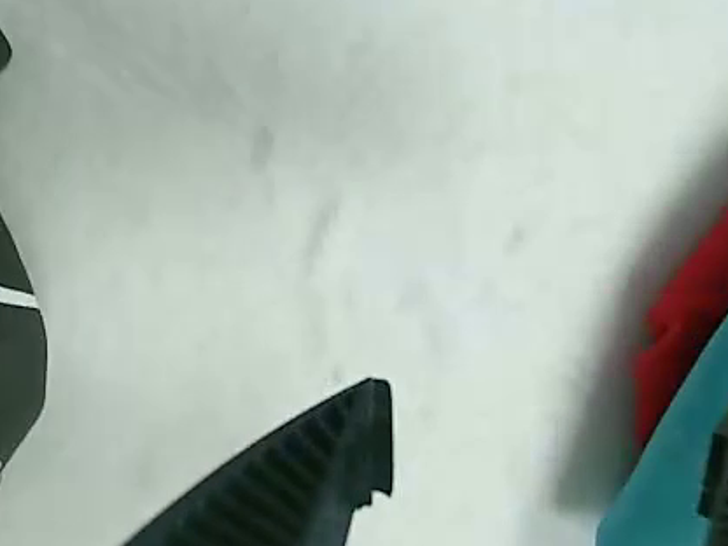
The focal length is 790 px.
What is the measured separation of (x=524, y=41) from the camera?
0.21 m

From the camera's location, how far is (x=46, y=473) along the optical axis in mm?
196

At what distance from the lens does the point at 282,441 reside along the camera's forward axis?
11.3cm

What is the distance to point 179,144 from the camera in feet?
0.66

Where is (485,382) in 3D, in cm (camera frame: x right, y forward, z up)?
(3.2, 20.8, -2.9)

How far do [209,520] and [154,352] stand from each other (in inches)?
4.25

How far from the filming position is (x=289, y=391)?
202mm

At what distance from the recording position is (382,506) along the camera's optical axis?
20.5cm

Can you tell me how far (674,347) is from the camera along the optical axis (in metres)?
0.19

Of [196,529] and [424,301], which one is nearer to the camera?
[196,529]

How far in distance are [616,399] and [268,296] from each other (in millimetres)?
99

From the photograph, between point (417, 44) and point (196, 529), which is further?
point (417, 44)

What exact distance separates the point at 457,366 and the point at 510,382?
1.5cm

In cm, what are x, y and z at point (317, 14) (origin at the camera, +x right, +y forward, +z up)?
(-1.2, 20.4, 6.5)

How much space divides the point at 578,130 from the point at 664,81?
2.9 centimetres

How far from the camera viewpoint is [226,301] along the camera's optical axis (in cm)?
20.1

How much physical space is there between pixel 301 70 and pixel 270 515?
0.436 ft

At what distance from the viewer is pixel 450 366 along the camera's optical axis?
20.7cm

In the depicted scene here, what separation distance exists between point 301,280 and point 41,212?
0.06 m

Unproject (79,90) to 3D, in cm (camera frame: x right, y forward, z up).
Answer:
(-6.8, 19.8, 4.4)

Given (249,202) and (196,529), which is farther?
(249,202)
